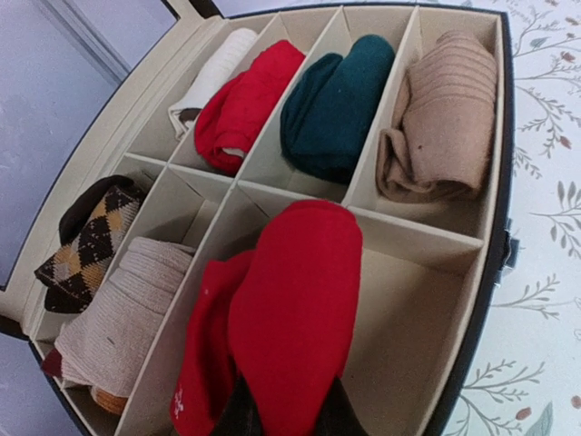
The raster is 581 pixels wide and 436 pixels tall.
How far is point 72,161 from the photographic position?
0.670ft

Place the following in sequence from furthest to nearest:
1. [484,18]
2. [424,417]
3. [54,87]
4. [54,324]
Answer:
[54,87] > [54,324] > [484,18] > [424,417]

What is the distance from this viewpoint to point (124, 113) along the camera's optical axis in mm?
228

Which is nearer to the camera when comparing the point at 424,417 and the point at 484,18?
the point at 424,417

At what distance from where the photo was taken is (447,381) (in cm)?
8.2

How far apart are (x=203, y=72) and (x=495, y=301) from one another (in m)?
0.24

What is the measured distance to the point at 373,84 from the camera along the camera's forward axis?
0.496 ft

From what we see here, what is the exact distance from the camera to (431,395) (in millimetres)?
87

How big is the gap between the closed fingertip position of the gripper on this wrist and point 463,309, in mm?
66

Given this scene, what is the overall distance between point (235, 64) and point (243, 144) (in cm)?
8.9

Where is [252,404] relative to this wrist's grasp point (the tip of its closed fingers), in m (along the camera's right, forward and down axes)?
(-0.009, -0.028, -0.005)

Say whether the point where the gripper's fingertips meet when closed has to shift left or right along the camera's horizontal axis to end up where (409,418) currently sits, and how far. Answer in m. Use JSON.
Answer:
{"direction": "right", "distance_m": 0.056}

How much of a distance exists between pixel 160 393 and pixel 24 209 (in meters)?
0.30

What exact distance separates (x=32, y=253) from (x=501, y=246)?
29.1cm

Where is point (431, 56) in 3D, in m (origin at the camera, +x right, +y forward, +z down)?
(0.078, 0.141, -0.085)

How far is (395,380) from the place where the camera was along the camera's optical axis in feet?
0.41

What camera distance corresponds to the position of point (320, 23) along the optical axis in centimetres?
21.2

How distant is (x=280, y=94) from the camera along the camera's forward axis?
6.99 inches

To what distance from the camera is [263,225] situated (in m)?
0.18

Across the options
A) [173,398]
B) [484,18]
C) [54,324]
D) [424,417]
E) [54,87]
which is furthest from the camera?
[54,87]

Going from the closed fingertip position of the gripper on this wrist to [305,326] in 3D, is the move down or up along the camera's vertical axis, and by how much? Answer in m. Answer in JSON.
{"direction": "up", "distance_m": 0.024}

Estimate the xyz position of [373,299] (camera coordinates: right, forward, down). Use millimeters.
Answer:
(43, 148, 43)

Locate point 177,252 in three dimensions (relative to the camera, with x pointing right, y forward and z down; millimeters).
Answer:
(-53, 141, 19)

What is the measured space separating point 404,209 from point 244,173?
0.09 meters

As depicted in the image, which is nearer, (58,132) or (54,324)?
(54,324)

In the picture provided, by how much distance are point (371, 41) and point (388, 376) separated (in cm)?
18.4

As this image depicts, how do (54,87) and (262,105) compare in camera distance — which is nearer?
(262,105)
